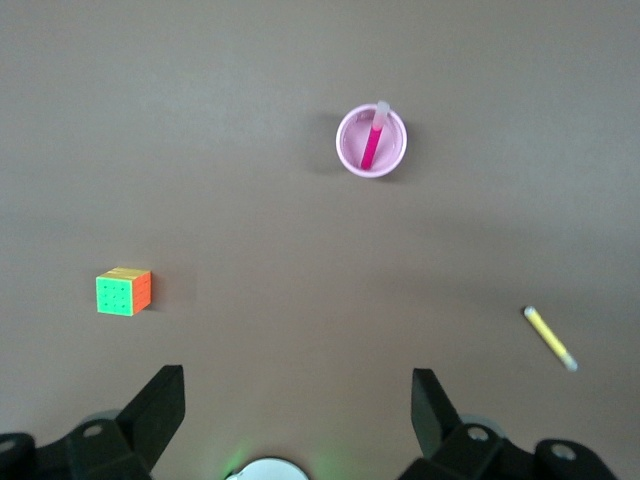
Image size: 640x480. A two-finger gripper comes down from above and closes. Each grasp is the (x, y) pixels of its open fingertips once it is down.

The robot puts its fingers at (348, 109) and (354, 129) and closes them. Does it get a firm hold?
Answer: Yes

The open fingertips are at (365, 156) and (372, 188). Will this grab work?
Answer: Yes

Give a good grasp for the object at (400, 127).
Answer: [[356, 134], [416, 127]]

